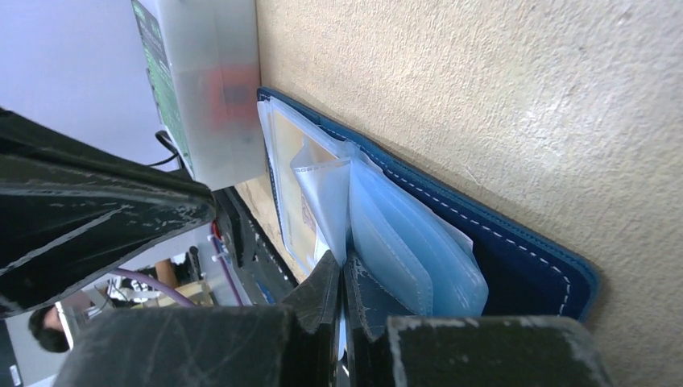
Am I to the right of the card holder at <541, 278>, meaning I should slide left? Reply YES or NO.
NO.
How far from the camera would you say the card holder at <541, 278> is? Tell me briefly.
Depth: 75 mm.
